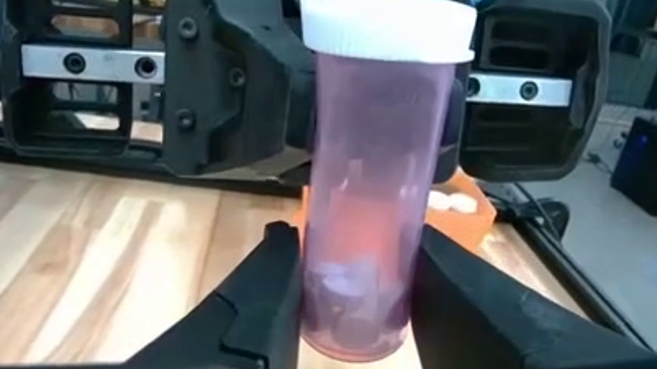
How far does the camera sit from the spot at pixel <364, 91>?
From where the picture was taken, the spot at pixel <364, 91> is about 7.5 centimeters away.

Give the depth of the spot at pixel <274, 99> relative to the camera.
The distance from the camera to the spot at pixel <274, 99> is 10.2 centimeters.

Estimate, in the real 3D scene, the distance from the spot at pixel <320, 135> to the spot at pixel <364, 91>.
The spot at pixel <364, 91> lies at a distance from the spot at pixel <320, 135> of about 1.2 centimeters.

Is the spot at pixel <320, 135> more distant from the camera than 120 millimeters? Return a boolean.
false

